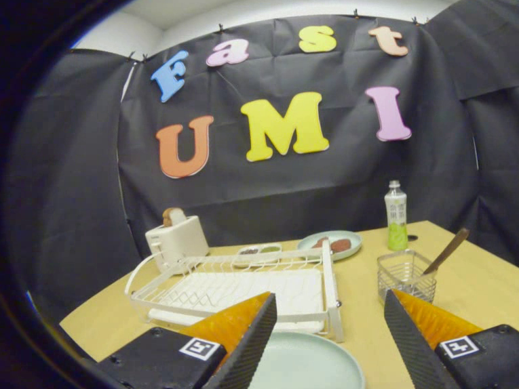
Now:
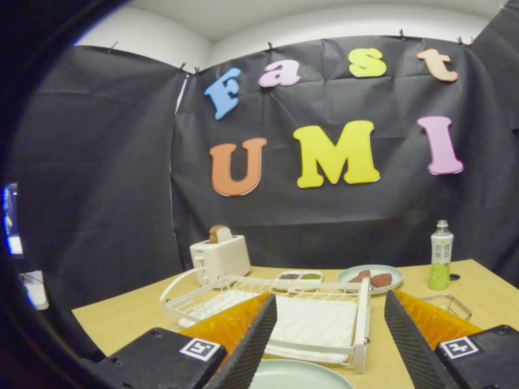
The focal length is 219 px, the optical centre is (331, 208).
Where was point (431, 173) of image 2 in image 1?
[380, 140]
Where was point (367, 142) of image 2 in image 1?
[315, 112]
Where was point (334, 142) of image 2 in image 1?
[282, 114]
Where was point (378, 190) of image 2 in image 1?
[328, 158]
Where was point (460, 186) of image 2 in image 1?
[408, 151]
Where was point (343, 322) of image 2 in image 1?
[311, 289]
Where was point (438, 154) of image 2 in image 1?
[386, 122]
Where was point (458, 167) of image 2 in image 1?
[406, 133]
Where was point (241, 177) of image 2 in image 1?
[190, 157]
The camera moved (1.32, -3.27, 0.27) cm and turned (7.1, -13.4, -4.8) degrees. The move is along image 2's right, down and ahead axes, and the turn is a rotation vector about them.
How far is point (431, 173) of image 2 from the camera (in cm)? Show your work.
Match in image 1: (380, 140)
Lens distortion: too large to triangulate
Depth by eye ≈ 85.5 cm
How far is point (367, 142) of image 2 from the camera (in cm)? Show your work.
Match in image 1: (315, 112)
Lens distortion: too large to triangulate
Depth by eye ≈ 89.7 cm
